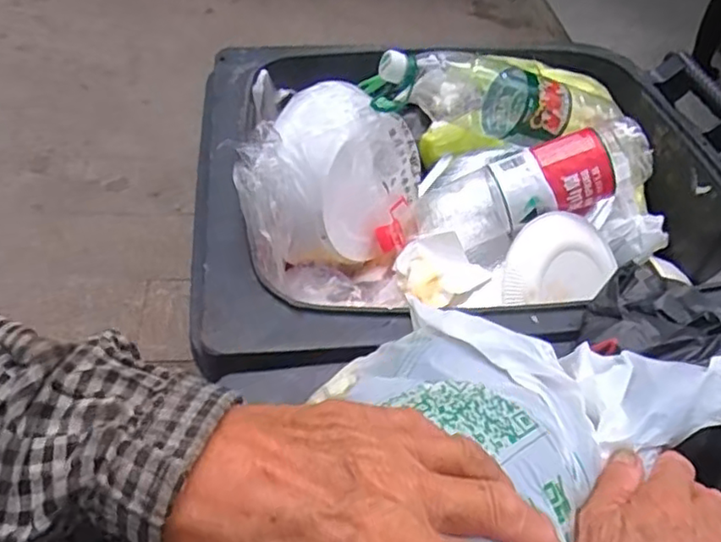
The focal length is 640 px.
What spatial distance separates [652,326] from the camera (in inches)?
21.43

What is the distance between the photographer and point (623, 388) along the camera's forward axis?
42.3 cm

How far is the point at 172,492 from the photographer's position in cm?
22.0

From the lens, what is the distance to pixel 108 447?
0.224 meters

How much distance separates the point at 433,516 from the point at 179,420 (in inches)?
4.07

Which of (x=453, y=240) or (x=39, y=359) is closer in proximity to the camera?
(x=39, y=359)

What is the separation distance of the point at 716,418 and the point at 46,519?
399mm

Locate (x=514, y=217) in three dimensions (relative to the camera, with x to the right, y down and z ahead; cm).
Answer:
(17.4, -6.0, 71.9)

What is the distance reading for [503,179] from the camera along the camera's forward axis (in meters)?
0.715

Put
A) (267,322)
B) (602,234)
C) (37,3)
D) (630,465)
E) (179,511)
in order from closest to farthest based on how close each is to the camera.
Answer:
1. (179,511)
2. (630,465)
3. (267,322)
4. (602,234)
5. (37,3)

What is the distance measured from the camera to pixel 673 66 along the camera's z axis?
92.2 cm

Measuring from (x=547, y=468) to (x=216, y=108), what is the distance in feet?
2.110

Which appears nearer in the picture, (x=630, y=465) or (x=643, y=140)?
(x=630, y=465)

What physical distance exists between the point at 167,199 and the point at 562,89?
1.527 m

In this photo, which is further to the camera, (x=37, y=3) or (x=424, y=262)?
(x=37, y=3)

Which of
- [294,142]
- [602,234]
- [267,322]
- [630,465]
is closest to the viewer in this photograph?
[630,465]

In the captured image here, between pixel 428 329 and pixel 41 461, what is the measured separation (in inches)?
11.05

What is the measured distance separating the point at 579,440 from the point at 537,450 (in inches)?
1.84

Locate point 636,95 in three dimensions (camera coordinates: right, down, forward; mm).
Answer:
(392, -249, 909)

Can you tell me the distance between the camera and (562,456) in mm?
358

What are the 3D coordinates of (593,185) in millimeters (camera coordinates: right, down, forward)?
(256, -93, 703)

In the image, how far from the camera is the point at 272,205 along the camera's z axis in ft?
1.972

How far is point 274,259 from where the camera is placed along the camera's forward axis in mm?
648
